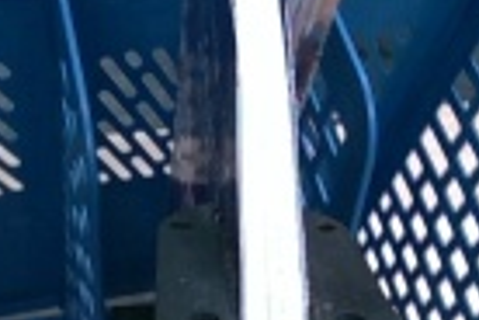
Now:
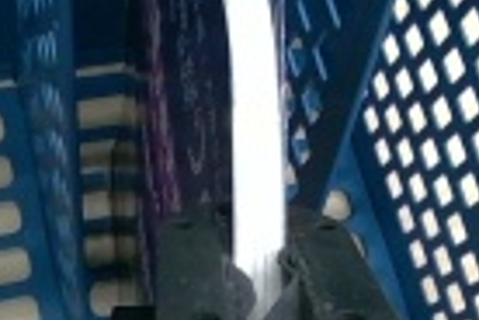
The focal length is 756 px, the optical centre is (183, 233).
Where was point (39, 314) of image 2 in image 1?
out of view
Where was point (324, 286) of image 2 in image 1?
on the gripper
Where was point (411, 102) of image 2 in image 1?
out of view
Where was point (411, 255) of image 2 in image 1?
out of view
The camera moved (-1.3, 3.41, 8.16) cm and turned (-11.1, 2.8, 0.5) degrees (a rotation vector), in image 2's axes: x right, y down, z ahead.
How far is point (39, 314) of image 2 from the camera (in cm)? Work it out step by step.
In image 1: out of view, so can't triangulate
Estimated depth ≈ 34.9 cm
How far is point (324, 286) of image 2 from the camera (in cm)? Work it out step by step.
In image 1: it moves with the camera, so can't triangulate
Estimated depth ≈ 9.0 cm
